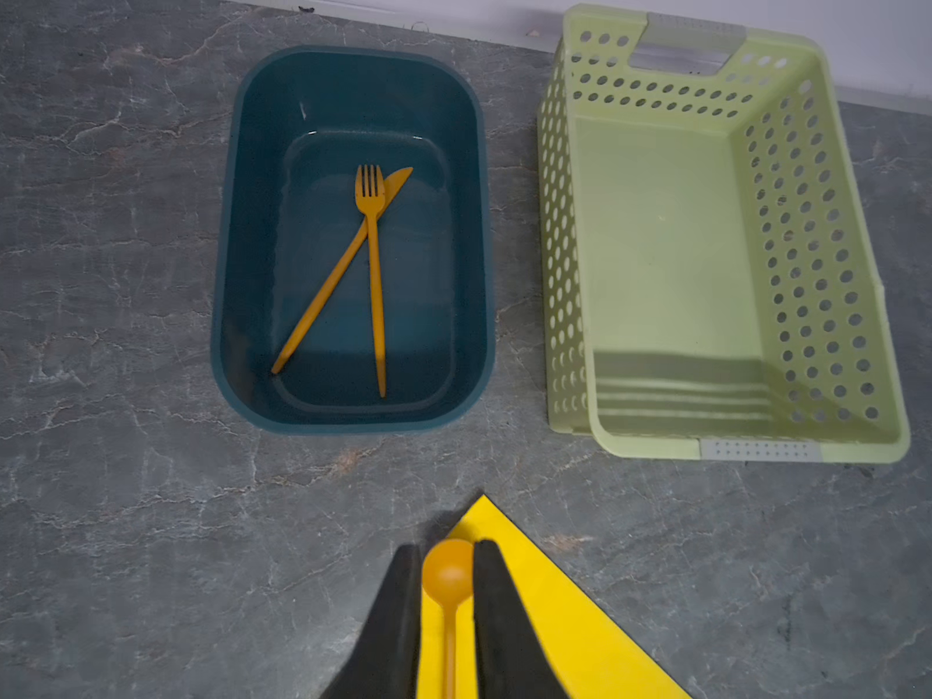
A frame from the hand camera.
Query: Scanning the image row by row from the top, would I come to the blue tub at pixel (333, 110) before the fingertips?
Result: Yes
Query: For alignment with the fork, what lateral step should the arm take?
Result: Left: 52 mm
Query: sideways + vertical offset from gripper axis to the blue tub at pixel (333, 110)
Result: Left: 79 mm, up: 102 mm
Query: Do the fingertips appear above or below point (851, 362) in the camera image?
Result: Below
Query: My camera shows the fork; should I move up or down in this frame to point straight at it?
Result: Up
